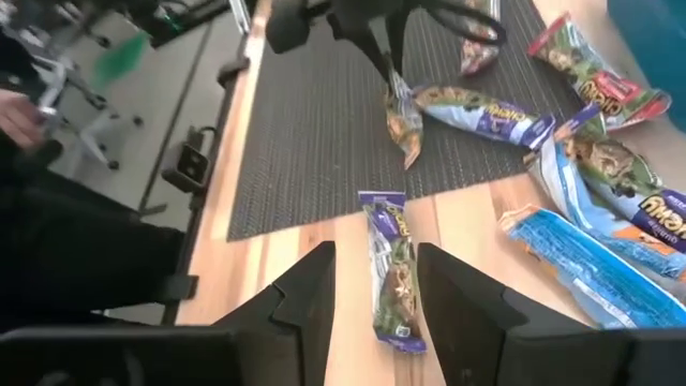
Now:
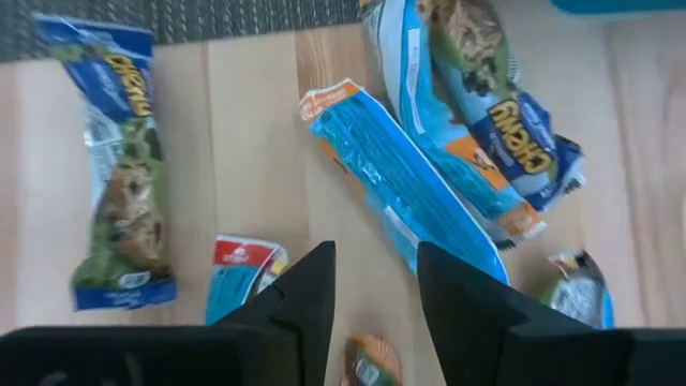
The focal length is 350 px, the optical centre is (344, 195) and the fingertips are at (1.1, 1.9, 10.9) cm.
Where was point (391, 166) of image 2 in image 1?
[573, 251]
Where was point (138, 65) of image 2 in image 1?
[400, 210]
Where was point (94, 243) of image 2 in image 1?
[381, 306]
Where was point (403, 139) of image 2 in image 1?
[578, 233]
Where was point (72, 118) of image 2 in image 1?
[360, 244]
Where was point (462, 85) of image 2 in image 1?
[613, 193]
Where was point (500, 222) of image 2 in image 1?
[679, 278]
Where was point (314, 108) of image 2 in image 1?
[509, 222]
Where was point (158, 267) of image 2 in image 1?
[414, 327]
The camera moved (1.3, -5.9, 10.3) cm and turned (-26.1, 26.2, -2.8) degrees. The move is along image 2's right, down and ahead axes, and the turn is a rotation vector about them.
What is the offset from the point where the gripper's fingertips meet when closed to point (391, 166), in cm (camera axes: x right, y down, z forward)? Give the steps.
Same point in image 1: (573, 251)
Lens distortion: small
Without the rotation = (573, 251) rotated by (26.1, -26.2, 2.8) degrees = (389, 95)
Shift in y = 95 - 166 = -71 px
Pixels from centre = 95 - 195 = -100 px
Depth = (focal length * move down - pixels from centre * move ahead) / shift = (350 * (-5.9) - (-100) * 10.3) / (-71) = (-2065 - (-1030)) / (-71) = -1035 / (-71) = 14.6 cm
Right of the camera = (x - centre x) * depth / focal length = (391 - 344) * 14.6 / 350 = 2.0 cm
Down from the camera = (y - centre y) * depth / focal length = (166 - 195) * 14.6 / 350 = -1.2 cm
From the fingertips = (right, down, depth) - fingertips = (2.0, -1.2, 14.6) - (1.1, 1.9, 10.9) = (0.9, -3.1, 3.7) cm
Between the fingers? no
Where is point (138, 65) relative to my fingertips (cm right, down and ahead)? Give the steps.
Same point in image 1: (400, 210)
Lens distortion: small
Without the rotation = (400, 210) rotated by (26.1, -26.2, 2.8) degrees = (234, 35)
Shift in x = 234 - 138 = 96 px
Pixels from centre = 234 - 344 = -110 px
Depth = (focal length * move right - pixels from centre * move ahead) / shift = (350 * 1.3 - (-110) * 10.3) / 96 = (455 - (-1133)) / 96 = 1588 / 96 = 16.5 cm
Right of the camera = (x - centre x) * depth / focal length = (138 - 344) * 16.5 / 350 = -9.7 cm
Down from the camera = (y - centre y) * depth / focal length = (65 - 195) * 16.5 / 350 = -6.1 cm
From the fingertips = (right, down, depth) - fingertips = (-9.7, -6.1, 16.5) - (1.1, 1.9, 10.9) = (-10.8, -8.0, 5.6) cm
Between the fingers? no
